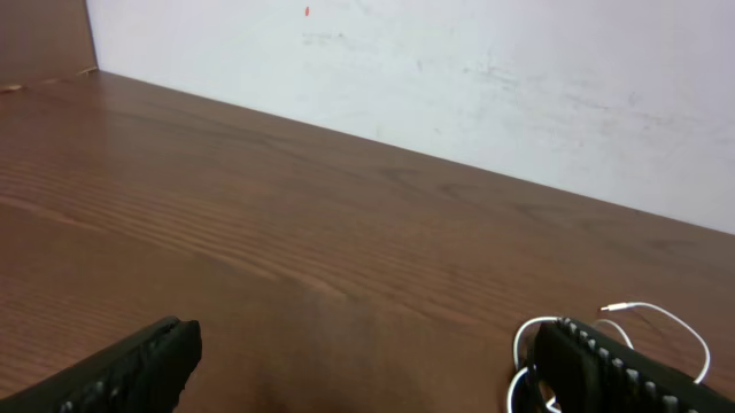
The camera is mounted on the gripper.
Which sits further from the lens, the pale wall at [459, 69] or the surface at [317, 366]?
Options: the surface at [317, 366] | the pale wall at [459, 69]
the pale wall at [459, 69]
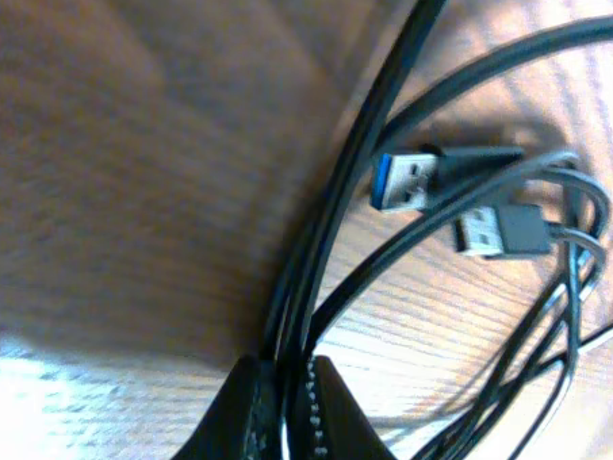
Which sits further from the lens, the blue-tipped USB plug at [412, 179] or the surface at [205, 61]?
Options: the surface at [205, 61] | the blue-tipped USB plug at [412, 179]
the blue-tipped USB plug at [412, 179]
